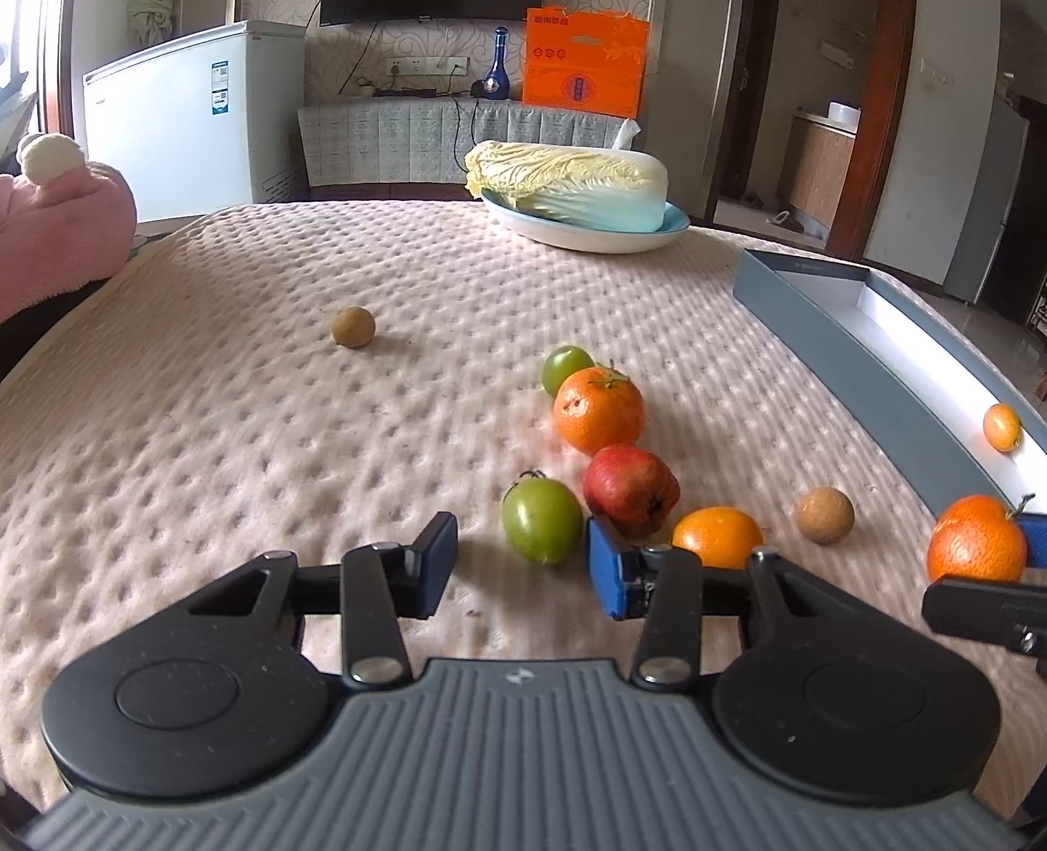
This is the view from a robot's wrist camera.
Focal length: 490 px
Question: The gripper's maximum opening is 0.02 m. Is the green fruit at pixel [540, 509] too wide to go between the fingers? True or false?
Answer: true

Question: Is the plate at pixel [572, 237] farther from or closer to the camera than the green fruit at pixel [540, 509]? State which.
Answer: farther

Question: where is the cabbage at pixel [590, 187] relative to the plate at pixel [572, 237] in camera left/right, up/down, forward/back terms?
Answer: right 0.019 m, up 0.058 m, forward 0.020 m

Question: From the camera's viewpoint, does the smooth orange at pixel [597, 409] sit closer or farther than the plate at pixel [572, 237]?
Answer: closer

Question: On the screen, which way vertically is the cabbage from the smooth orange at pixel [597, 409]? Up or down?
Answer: up

